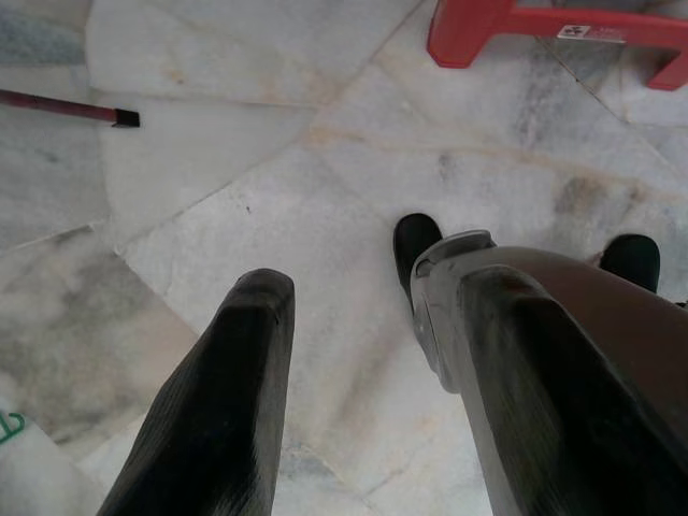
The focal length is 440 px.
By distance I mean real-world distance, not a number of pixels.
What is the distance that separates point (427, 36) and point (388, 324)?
0.405 metres

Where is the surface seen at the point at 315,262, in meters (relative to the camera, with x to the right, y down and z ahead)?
(-0.048, 0.005, 0.635)

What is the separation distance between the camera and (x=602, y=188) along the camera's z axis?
600 millimetres

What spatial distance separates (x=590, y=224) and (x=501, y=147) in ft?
0.534

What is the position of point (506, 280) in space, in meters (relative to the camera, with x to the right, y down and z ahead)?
(0.033, 0.004, 0.090)

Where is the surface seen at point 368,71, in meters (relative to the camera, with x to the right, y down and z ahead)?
(0.027, -0.261, 0.606)

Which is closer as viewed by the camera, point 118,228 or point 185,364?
point 185,364

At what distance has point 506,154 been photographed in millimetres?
607

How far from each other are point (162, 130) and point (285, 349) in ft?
2.071

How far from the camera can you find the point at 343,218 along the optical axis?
2.056 feet

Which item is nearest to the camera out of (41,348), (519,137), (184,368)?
(184,368)

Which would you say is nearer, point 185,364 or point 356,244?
point 185,364

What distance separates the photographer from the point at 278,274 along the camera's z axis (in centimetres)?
9.6

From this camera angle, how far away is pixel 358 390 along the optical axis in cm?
64.6

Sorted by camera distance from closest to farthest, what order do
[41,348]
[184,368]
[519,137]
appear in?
[184,368]
[519,137]
[41,348]

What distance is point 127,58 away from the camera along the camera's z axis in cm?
62.6

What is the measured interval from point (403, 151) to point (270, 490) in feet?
1.894

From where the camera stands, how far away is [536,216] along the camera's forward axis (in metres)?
0.610

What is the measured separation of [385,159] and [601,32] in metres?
0.285

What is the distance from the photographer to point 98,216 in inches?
25.57

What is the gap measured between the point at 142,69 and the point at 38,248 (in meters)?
0.315

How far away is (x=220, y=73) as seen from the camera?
0.618m
